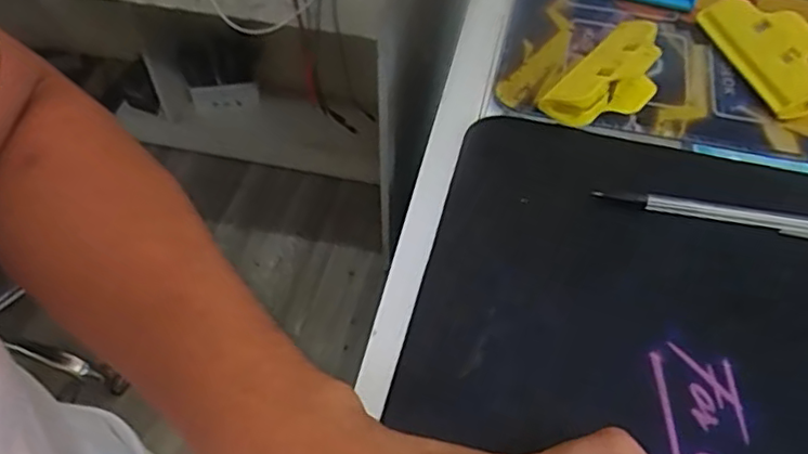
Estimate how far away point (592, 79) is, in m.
0.382
